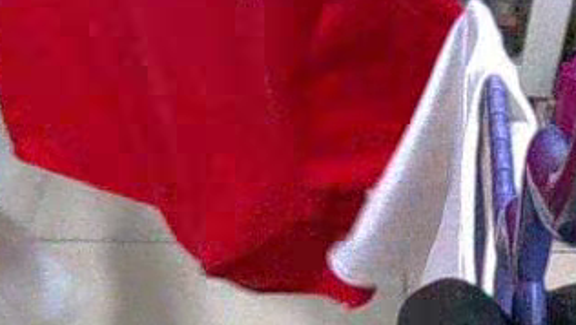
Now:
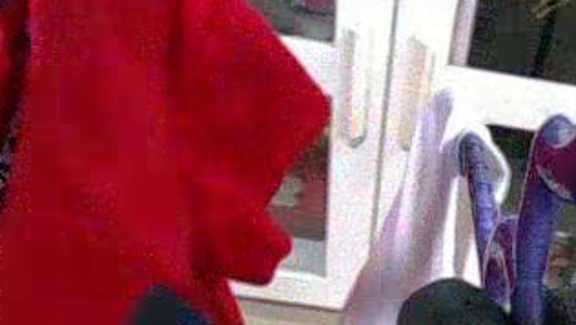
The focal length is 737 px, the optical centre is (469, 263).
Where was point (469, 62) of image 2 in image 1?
out of view
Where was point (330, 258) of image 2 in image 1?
hidden
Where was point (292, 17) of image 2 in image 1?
out of view
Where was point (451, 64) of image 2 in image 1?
out of view
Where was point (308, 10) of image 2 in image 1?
out of view
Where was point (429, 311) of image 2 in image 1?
on the gripper
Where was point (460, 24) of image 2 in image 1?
out of view
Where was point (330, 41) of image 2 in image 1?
out of view
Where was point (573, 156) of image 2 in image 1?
on the gripper
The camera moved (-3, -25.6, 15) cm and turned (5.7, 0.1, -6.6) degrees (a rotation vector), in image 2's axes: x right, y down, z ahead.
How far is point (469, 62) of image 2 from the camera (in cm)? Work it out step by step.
In image 1: out of view, so can't triangulate
Depth ~ 86.1 cm
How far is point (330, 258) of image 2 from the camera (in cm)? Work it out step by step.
In image 1: hidden, so can't triangulate
Depth ~ 106.3 cm
